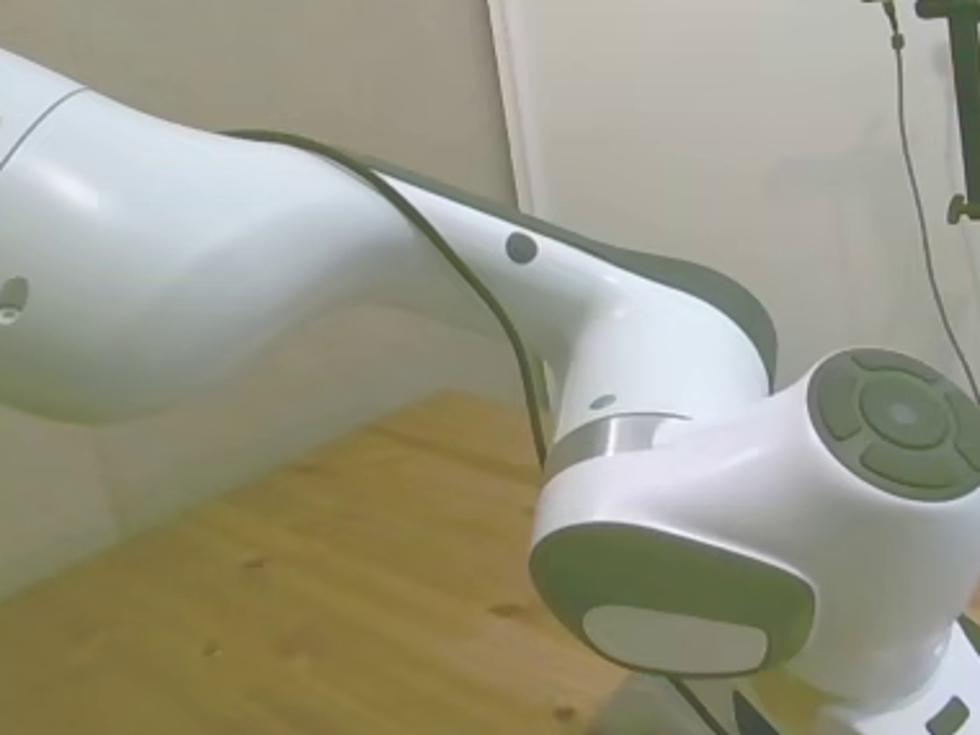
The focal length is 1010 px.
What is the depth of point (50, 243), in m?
0.300
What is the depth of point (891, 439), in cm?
34.5
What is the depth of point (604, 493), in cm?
37.4
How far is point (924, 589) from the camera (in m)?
0.359
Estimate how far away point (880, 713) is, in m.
0.419
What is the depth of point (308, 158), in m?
0.387
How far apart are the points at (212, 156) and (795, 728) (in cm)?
38.8
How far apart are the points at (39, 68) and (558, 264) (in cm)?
20.8
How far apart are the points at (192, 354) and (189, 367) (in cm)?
0.6
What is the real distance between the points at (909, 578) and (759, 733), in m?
0.264
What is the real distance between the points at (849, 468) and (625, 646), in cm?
11.7
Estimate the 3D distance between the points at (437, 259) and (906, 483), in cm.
20.5
